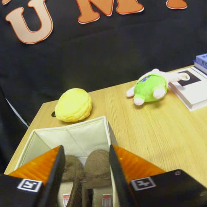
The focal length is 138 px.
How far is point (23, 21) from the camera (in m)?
0.666
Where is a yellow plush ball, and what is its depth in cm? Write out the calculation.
Position in the image: (74, 105)
Opposite edges: (55, 105), (92, 105)
Size in pixels = 92 - 55 = 37 px
Physical size ≈ 14.6 cm
Depth = focal length × physical size / size in pixels = 138 × 14.6 / 37 = 54.5 cm
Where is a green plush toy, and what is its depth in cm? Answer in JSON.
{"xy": [150, 87], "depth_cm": 44.6}
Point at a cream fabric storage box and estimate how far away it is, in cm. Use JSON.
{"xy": [83, 134], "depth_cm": 30.6}
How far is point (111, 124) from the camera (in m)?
0.476
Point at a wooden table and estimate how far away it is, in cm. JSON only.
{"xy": [192, 142], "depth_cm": 27.3}
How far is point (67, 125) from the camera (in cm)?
55.5
